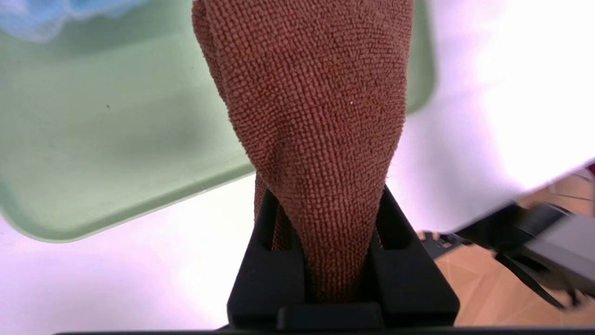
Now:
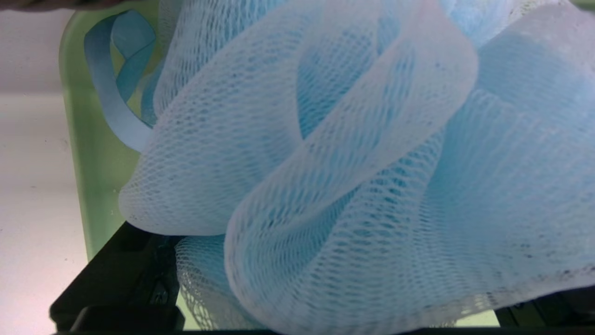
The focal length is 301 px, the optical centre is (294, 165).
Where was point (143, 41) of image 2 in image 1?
out of view
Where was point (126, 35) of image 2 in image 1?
out of view
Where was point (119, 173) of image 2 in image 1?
out of view
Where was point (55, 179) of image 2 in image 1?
out of view
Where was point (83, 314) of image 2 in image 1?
on the gripper
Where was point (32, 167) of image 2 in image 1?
out of view
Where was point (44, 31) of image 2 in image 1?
out of view
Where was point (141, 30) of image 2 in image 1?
out of view
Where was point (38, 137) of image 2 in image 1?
out of view
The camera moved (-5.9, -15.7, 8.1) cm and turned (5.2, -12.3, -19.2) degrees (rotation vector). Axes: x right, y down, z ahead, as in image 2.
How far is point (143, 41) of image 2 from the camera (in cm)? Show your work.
In image 1: out of view, so can't triangulate
Estimated depth ≈ 12.5 cm
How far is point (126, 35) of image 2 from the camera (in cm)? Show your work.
In image 1: out of view, so can't triangulate
Estimated depth ≈ 12.3 cm
